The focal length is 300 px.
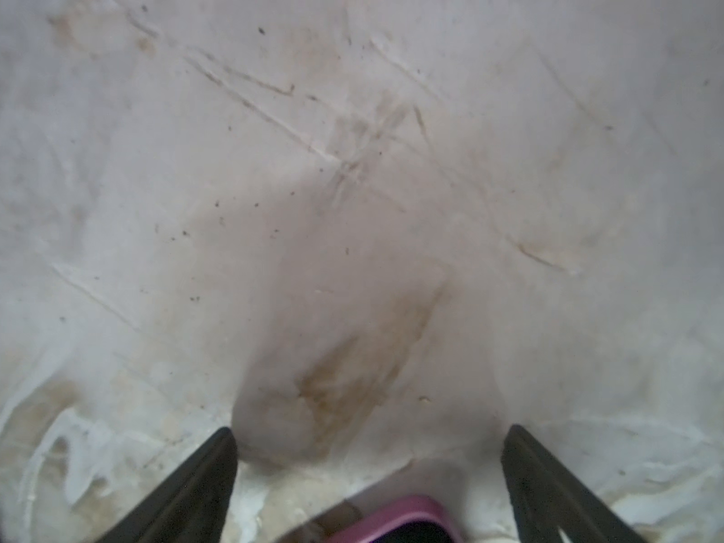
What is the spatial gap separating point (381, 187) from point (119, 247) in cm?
8.0

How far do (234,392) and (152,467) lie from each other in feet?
0.119

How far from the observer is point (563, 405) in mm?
95

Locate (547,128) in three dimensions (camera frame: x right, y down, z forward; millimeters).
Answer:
(54, -39, 86)

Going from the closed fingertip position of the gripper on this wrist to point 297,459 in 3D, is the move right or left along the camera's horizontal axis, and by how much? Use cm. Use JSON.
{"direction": "left", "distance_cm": 2.3}

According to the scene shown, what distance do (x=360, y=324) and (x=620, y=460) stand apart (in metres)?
0.095

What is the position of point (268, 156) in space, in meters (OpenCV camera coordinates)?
(-0.027, -0.031, 0.090)

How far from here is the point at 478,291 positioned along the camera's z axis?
0.092 meters

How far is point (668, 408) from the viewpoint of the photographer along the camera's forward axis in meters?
0.094

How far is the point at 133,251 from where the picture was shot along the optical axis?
0.094 metres

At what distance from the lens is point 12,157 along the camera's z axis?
3.62 inches

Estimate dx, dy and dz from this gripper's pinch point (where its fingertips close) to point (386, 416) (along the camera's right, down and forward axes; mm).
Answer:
(5, -7, 2)

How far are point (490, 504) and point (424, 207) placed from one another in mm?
93

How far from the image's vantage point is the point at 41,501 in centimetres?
10.3

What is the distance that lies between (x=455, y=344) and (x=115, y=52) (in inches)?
4.99

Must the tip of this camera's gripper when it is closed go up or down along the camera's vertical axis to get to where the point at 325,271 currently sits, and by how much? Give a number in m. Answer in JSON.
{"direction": "up", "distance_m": 0.050}

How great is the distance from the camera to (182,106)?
0.089 metres

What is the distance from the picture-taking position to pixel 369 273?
0.092 m

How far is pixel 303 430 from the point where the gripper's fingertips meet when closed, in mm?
21

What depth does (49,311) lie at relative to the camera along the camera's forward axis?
0.096 m

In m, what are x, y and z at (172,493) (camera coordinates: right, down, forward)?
(-0.042, 0.046, 0.069)

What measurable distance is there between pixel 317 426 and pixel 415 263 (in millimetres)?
57
